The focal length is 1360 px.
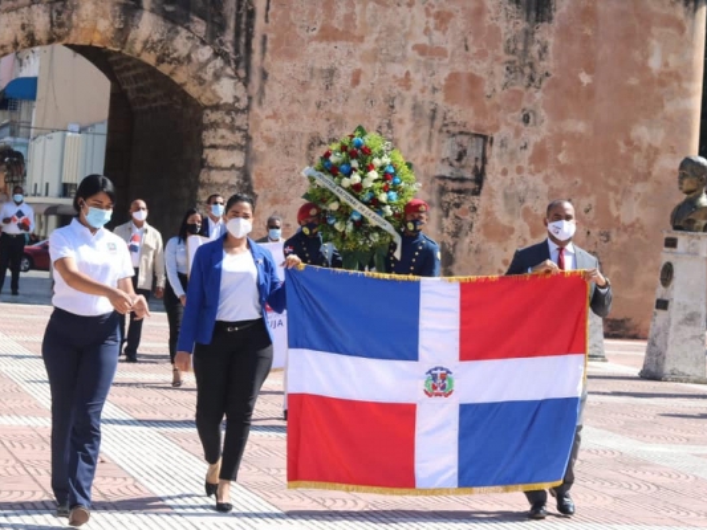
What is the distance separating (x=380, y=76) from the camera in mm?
21309

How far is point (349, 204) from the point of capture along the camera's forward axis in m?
8.79

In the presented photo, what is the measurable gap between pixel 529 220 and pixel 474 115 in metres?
2.00

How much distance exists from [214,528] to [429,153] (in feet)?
51.6

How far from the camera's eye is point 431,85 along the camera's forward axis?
2163 centimetres

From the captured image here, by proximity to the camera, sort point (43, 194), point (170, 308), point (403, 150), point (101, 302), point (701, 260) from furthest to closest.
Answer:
point (43, 194)
point (403, 150)
point (701, 260)
point (170, 308)
point (101, 302)

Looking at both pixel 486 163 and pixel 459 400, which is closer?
pixel 459 400

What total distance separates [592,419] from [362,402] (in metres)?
4.89

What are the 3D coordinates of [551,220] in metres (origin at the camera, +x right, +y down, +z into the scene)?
(1.10, -0.25, 7.58)

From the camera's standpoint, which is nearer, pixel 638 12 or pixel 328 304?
pixel 328 304

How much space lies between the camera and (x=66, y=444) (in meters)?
6.48

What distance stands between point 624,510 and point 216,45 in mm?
13661

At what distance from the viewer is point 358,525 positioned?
264 inches

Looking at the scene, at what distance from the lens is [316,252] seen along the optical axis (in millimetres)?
9121

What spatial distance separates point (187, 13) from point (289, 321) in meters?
13.2

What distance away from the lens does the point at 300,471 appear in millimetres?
6828

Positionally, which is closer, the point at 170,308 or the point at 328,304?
the point at 328,304

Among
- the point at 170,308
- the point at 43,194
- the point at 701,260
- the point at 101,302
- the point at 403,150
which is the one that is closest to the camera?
the point at 101,302

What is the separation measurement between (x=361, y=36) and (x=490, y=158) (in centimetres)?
295

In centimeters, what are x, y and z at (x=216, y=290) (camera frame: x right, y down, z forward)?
(-70, 13, 699)

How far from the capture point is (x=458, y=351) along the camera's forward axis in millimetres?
7260

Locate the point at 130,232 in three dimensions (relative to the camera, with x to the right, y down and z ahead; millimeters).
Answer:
(-2244, -327, 13729)

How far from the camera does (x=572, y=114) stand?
74.0ft
